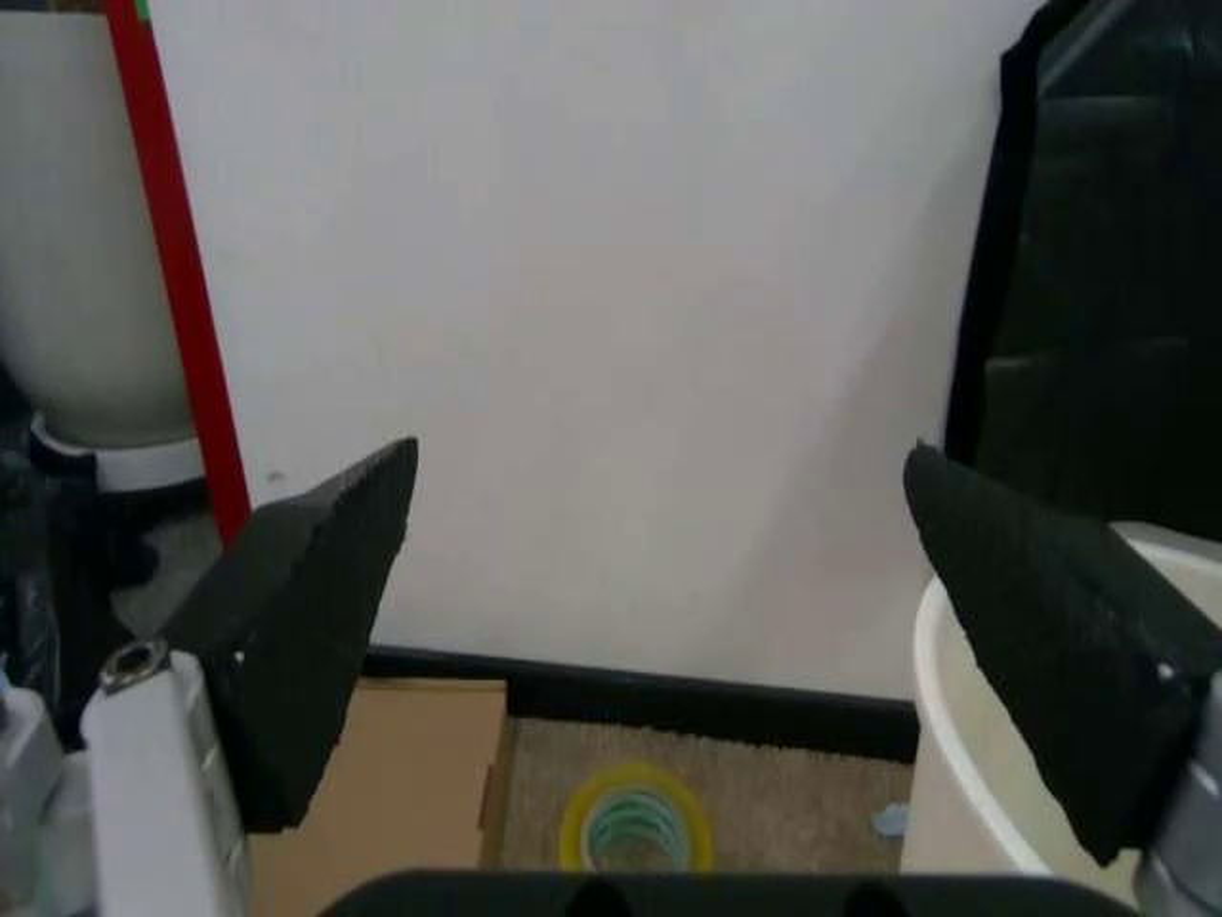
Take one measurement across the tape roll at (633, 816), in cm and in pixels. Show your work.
Actual size ≈ 11.7 cm
Edges: (564, 816), (705, 816)
Size in pixels = 705 − 564 = 141 px
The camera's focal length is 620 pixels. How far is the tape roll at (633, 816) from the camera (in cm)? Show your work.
Distance from the camera = focal length × actual size / size in pixels = 620 × 11.7 / 141 = 51.4 cm
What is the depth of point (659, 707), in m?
0.612
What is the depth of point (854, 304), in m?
0.466
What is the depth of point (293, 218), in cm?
48.4
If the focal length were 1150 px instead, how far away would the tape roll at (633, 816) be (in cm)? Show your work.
Distance from the camera = focal length × actual size / size in pixels = 1150 × 11.7 / 141 = 95.4 cm
